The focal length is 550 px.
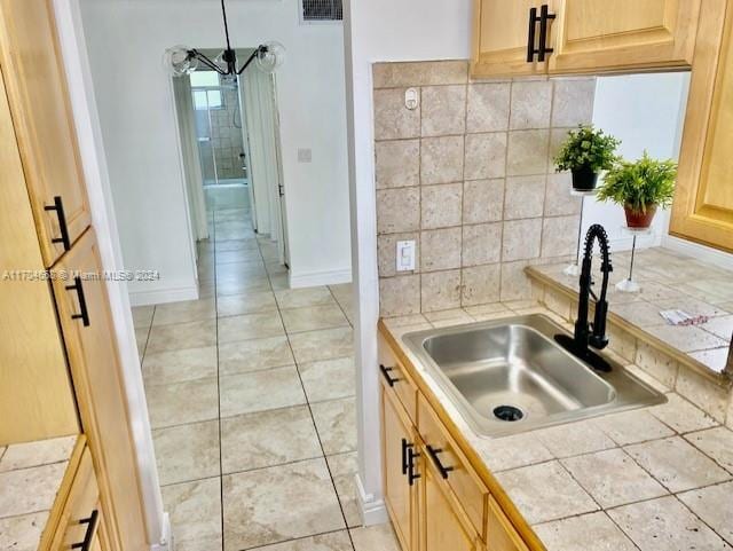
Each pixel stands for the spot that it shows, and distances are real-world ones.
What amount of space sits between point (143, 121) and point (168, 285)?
4.70 feet

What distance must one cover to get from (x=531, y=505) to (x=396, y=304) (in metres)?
1.03

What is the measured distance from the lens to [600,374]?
1602 millimetres

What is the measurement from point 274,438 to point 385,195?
1.65 meters

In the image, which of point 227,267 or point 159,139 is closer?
point 159,139

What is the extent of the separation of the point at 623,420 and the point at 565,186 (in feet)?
3.27

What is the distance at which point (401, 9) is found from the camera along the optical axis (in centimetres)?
175

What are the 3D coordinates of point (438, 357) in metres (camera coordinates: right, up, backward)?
(0.25, -0.29, -1.92)

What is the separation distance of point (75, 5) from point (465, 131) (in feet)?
4.26

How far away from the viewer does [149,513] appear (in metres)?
2.09

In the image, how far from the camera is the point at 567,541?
3.35 feet

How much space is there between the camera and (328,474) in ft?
8.70

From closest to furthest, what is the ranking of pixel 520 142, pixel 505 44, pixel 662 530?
pixel 662 530, pixel 505 44, pixel 520 142

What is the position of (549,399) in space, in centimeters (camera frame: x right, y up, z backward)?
(60, -40, -179)

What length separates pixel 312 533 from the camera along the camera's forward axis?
90.4 inches

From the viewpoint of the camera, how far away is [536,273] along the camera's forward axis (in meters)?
2.08

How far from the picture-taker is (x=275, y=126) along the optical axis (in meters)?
4.87

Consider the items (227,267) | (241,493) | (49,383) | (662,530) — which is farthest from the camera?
(227,267)

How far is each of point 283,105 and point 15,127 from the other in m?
3.71

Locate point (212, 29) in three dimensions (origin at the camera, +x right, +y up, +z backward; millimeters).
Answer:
(-1270, 2031, -4508)

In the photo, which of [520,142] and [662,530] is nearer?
[662,530]

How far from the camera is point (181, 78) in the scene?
610cm

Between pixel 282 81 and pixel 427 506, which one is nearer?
pixel 427 506
